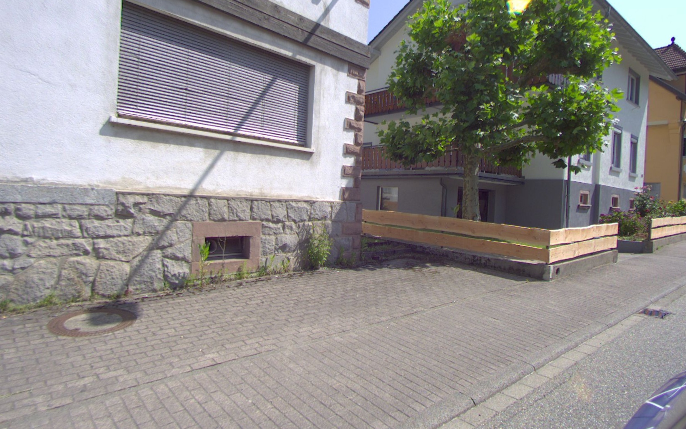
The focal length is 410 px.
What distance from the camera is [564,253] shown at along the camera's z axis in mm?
7861

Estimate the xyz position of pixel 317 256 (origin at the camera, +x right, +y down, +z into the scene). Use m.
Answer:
(-0.42, 0.66, 6.73)

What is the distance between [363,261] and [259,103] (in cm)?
327

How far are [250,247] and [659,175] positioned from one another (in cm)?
2735

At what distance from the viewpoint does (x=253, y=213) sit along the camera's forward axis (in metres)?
5.92

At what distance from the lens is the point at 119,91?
4655 millimetres

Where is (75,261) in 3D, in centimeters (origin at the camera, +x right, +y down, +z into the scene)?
(-286, 48, 431)

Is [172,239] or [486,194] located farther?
[486,194]

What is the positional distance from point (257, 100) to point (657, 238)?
40.5 ft

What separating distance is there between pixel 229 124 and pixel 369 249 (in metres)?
3.62

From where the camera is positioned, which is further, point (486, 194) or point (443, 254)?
point (486, 194)

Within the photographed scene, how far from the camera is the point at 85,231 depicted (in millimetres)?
4378

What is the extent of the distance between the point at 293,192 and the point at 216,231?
1.48 metres

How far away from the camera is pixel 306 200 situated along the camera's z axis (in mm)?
6651

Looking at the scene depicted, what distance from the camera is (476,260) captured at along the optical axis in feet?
26.3

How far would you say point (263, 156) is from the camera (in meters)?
6.09

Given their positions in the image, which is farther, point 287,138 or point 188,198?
point 287,138

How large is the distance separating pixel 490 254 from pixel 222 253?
197 inches

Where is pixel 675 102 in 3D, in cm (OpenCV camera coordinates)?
(1863, -607, 2341)

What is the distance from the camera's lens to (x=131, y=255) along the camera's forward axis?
473 cm

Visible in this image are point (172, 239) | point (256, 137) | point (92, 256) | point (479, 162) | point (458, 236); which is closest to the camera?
point (92, 256)

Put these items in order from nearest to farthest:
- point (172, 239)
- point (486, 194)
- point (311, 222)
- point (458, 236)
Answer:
point (172, 239)
point (311, 222)
point (458, 236)
point (486, 194)

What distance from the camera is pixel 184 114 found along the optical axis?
207 inches
